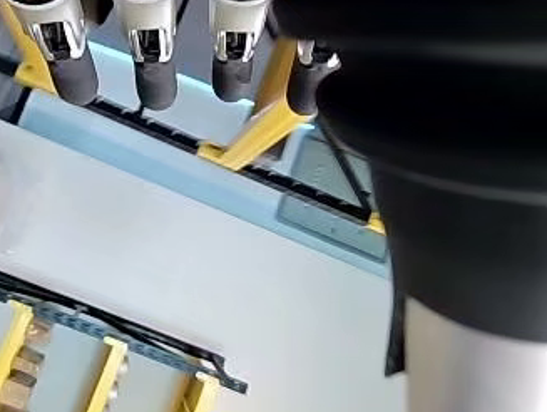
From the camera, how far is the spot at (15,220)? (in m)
Looks like 1.592 m.
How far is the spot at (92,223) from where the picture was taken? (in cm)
168.3 cm from the camera.
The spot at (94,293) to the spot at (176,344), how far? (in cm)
Roughly 32.0 cm in a straight line.
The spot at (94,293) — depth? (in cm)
About 163.6 cm from the camera.
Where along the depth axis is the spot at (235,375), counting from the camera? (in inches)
Roughly 68.8 in from the viewpoint.
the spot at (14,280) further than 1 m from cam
Yes.
